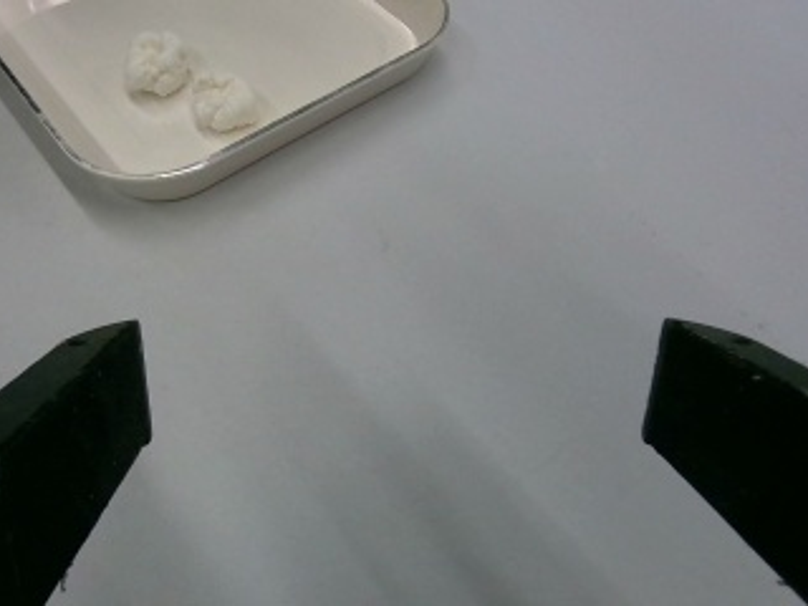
If the white cotton wad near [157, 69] were knocked straight sideways toward the closer of the photo's left and right edges, which edge would it head for, left or right?
left
Which way should the white cotton wad be pushed to move it toward the nearest side edge of the photo, left or right?
left
